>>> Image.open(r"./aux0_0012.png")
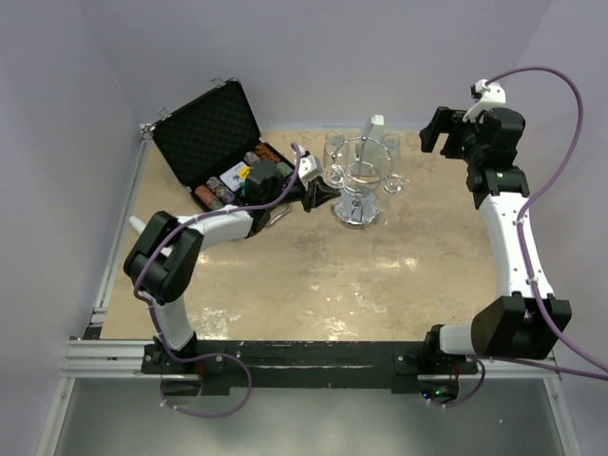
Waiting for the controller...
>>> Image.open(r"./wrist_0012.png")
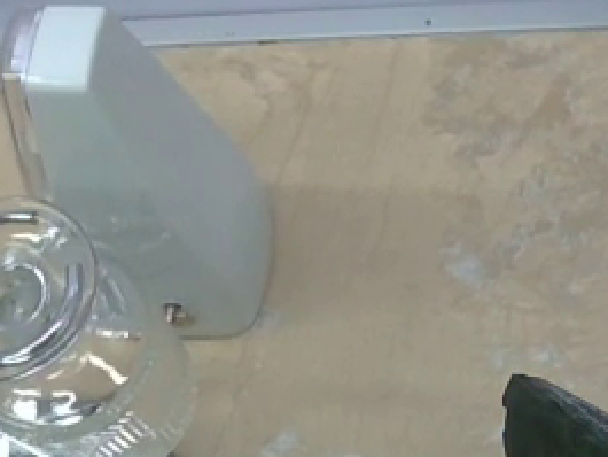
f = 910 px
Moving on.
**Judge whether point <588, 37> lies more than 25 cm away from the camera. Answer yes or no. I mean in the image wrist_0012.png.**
Yes

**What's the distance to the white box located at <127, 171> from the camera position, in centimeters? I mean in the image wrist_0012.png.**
35.9 cm

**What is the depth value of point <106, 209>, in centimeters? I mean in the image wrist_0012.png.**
37.9 cm

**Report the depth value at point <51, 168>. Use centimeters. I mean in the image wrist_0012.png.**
36.1 cm

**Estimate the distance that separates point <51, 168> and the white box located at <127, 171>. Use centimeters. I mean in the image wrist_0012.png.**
3.1 cm

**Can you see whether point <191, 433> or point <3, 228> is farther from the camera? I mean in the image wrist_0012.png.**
Point <191, 433>

